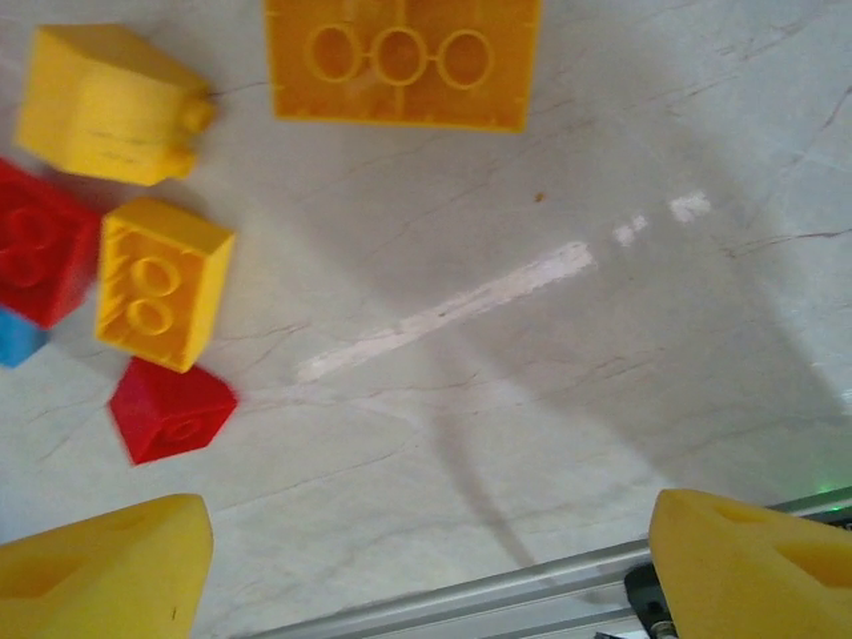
Input: Tell me the actual length of the orange two-stud brick. No need to be exact.
Output: Around 0.05m long.
Input: Would you say the orange plate or the red wedge is farther from the camera?
Output: The red wedge.
